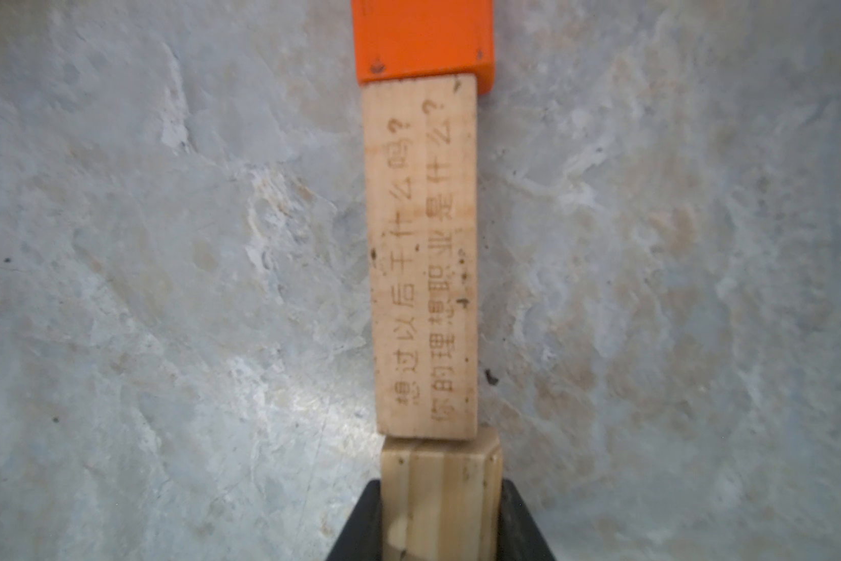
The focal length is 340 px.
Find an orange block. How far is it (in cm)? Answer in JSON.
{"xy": [421, 36], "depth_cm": 7.1}
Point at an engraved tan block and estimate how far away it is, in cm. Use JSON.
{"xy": [423, 253], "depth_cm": 7.7}
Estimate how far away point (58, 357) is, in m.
0.11
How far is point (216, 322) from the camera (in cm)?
10.2
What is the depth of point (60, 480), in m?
0.12
